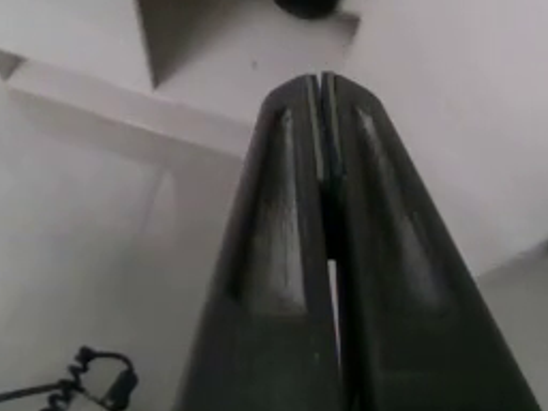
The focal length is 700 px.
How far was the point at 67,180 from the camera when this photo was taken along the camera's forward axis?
3.769ft

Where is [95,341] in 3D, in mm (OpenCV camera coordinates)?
(-278, 207, 1104)

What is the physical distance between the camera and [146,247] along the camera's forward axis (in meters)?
1.134

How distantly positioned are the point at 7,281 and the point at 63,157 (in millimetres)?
214

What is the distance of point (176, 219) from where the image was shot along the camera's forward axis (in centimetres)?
113.8

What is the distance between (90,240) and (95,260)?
0.105ft

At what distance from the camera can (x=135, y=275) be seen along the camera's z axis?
112.7cm

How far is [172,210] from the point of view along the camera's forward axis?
114.1 cm

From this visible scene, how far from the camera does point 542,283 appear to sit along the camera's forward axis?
1156 millimetres

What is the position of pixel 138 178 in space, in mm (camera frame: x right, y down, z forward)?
(-226, -46, 1149)

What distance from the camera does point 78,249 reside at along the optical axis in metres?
1.133

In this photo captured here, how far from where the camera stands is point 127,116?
112.9 cm

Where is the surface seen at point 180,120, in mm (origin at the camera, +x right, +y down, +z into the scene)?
(-155, -140, 1135)

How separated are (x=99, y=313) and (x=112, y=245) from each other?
108mm

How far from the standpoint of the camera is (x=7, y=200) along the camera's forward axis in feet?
3.742

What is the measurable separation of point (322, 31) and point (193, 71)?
0.205m
